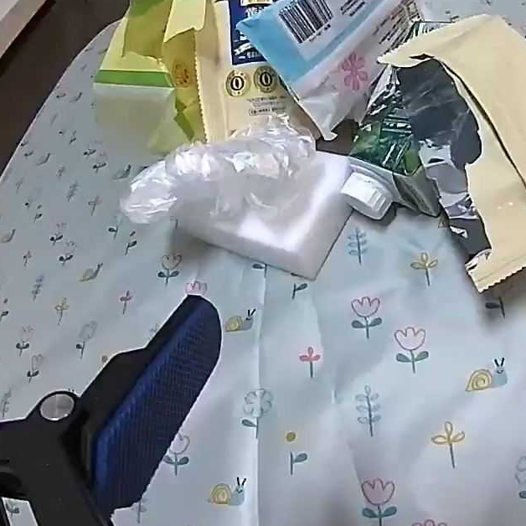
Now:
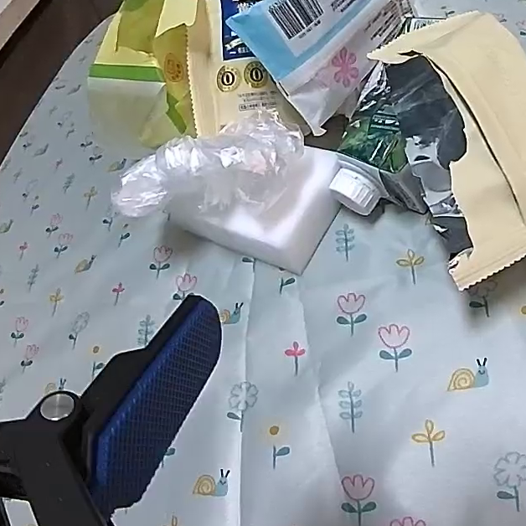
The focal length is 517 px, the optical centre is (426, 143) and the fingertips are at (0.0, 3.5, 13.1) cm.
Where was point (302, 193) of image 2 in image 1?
[314, 197]
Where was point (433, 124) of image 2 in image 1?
[444, 127]
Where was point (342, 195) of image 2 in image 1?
[354, 199]
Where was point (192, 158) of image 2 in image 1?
[203, 163]
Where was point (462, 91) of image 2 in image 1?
[476, 94]
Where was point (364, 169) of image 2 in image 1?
[377, 173]
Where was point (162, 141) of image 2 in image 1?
[171, 146]
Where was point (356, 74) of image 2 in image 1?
[365, 78]
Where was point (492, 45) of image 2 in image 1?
[504, 47]
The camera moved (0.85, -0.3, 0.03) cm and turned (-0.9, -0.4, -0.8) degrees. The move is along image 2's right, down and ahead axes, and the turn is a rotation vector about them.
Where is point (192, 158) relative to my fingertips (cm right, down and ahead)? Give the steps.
Same point in image 1: (203, 163)
Lens distortion: too large to triangulate
Estimated depth ≈ 24.9 cm
Right of the camera ≈ -12.2 cm
Down from the camera ≈ 0.8 cm
From the fingertips = (right, down, depth) - fingertips = (-12.2, 0.8, 24.9) - (0.0, 3.5, 13.1) = (-12.2, -2.7, 11.8) cm
Would the fingertips close on that exact spot? no
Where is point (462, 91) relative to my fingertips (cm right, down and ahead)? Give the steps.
Same point in image 1: (476, 94)
Lens distortion: small
With the camera's turn undone = (476, 94) rotated by (0.9, 0.4, 0.8) degrees = (480, 86)
Parallax in x = 480 - 462 = 18 px
Pixels from centre = 480 - 426 = 54 px
Depth = (focal length * move right - pixels from centre * move ahead) / parallax = (517 * 0.85 - 54 * 0.03) / 18 = (439.45 - 1.62) / 18 = 437.83 / 18 = 24.3 cm
Right of the camera = (x - centre x) * depth / focal length = (462 - 426) * 24.3 / 517 = 1.7 cm
Down from the camera = (y - centre y) * depth / focal length = (91 - 143) * 24.3 / 517 = -2.4 cm
From the fingertips = (right, down, depth) - fingertips = (1.7, -2.4, 24.3) - (0.0, 3.5, 13.1) = (1.7, -5.9, 11.2) cm
Would the fingertips close on that exact spot? no
